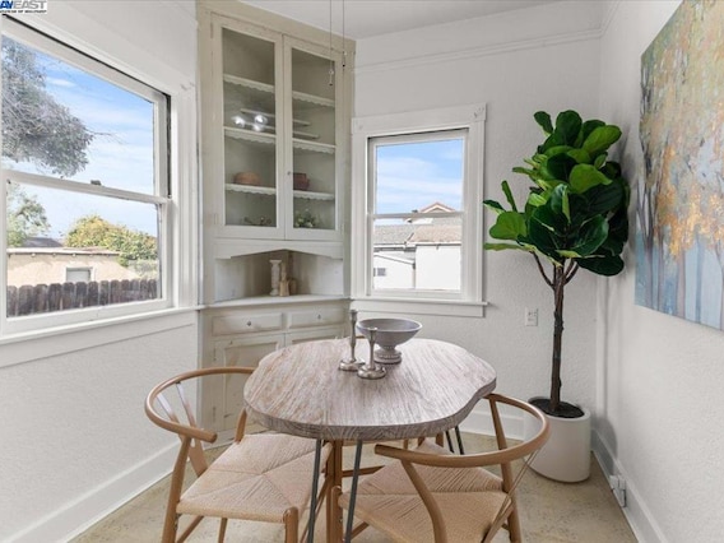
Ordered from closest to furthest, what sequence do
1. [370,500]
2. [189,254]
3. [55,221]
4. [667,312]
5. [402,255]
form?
[370,500]
[667,312]
[55,221]
[189,254]
[402,255]

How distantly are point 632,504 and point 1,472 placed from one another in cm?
268

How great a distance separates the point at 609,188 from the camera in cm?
188

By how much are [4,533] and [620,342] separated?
9.51 feet

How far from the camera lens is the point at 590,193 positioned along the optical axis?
1.91 metres

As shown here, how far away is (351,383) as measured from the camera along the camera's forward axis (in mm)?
1312

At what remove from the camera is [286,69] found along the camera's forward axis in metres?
2.77

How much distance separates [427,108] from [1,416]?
2857mm

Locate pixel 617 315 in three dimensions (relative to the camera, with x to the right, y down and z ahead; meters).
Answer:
(1.44, 0.25, 2.14)

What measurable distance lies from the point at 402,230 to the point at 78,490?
238 cm

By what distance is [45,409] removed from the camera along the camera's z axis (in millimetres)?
1671

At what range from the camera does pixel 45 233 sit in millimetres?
1736

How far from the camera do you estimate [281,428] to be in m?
1.03

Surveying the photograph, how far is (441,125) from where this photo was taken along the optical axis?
9.10 ft

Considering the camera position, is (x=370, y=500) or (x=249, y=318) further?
(x=249, y=318)

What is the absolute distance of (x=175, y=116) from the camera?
236cm

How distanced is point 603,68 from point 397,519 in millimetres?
2767

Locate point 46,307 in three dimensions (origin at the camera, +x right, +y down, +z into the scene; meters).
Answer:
(-1.39, 0.16, 1.75)

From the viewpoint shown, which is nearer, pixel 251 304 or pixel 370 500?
pixel 370 500

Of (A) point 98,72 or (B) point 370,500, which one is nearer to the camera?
(B) point 370,500

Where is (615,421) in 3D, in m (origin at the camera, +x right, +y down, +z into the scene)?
(1.42, 0.84, 2.13)

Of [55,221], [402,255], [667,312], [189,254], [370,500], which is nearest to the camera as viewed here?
[370,500]

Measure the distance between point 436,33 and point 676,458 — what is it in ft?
9.35
